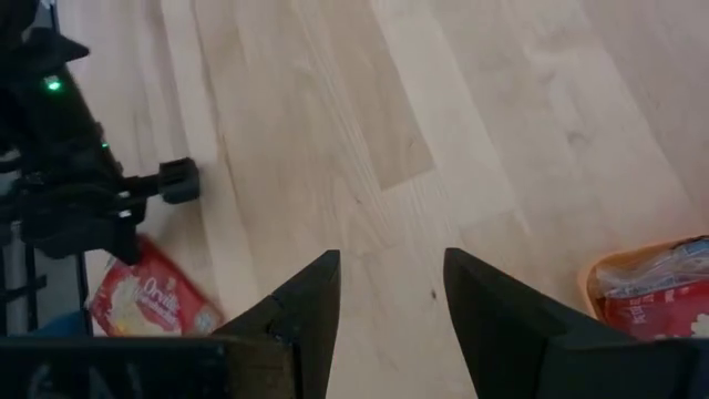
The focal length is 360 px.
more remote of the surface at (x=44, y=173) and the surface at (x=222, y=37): The surface at (x=222, y=37)
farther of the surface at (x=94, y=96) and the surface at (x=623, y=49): The surface at (x=94, y=96)
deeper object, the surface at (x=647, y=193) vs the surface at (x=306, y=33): The surface at (x=306, y=33)
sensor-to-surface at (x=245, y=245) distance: 0.343 meters
